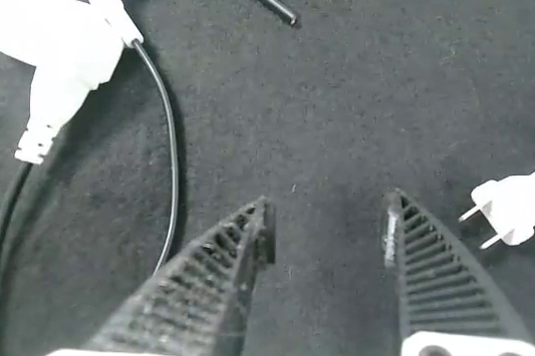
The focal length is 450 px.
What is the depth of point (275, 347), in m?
0.154
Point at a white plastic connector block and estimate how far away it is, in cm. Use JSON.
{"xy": [56, 33], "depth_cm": 15.9}
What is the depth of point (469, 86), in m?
0.181
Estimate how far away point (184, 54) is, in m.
0.184
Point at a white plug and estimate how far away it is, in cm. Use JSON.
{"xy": [513, 203], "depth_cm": 15.6}
